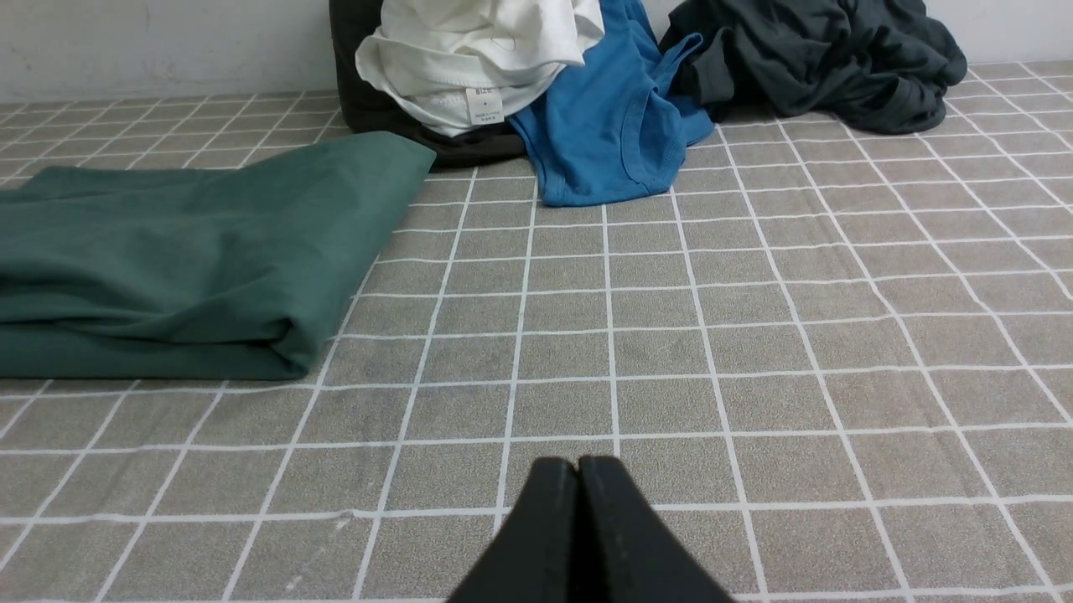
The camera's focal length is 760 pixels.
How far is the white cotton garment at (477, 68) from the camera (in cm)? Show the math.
Physical size ≈ 16.5 cm
Opposite edges: (357, 68), (562, 68)
Size in pixels = 562 − 357 = 205 px
Distance from the camera = focal length × physical size ÷ size in pixels = 760 × 16.5 ÷ 205 = 61.2 cm
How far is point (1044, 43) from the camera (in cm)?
74.0
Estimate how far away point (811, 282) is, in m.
0.437
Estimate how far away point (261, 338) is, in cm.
36.6
